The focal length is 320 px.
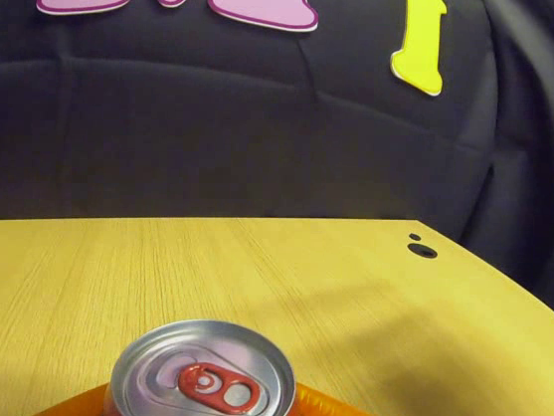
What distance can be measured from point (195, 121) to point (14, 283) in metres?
0.32

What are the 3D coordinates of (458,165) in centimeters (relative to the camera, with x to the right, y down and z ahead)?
(42.1, -12.0, 64.5)

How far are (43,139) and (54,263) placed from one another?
190 millimetres

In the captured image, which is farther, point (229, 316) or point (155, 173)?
point (155, 173)

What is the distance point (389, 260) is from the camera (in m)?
0.46

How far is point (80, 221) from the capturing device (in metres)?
0.40

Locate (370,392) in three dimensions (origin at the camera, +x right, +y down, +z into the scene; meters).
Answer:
(0.085, 0.158, 0.207)

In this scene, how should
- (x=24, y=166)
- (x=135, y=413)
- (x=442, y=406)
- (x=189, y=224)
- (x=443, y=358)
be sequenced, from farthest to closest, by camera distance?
(x=189, y=224) → (x=24, y=166) → (x=443, y=358) → (x=442, y=406) → (x=135, y=413)

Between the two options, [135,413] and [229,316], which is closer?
[135,413]

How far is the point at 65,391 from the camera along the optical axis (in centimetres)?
14.2

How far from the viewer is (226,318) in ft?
0.88

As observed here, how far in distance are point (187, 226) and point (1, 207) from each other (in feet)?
0.96

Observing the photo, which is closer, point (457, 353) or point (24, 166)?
point (457, 353)

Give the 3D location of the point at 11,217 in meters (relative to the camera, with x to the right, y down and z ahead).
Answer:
(-0.388, 0.003, 0.352)

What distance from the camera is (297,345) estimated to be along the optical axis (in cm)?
25.1

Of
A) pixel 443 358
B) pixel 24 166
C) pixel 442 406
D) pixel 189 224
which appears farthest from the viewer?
pixel 189 224

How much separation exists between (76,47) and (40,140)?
149 millimetres

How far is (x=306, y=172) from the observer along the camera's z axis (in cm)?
51.5

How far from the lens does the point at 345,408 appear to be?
0.342 ft

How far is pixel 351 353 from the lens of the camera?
25.1 cm

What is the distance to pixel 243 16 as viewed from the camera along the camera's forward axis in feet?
1.13

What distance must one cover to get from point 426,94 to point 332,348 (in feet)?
1.72

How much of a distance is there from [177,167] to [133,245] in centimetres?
14.0
